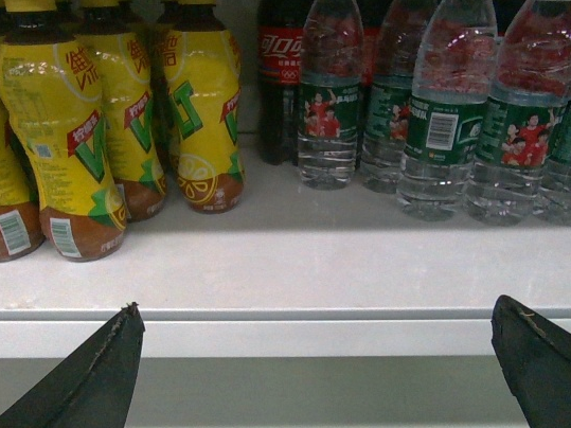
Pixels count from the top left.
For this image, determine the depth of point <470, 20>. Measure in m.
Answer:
Its depth is about 0.350 m.
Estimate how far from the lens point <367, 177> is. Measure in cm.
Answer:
Around 48.8 cm.
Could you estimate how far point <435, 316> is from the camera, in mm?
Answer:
The camera is 315 mm from point <435, 316>.
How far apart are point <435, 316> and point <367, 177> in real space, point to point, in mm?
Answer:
I get 210 mm.
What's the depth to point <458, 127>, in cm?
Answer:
Depth: 37.3 cm.
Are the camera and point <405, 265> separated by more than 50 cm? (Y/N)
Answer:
N
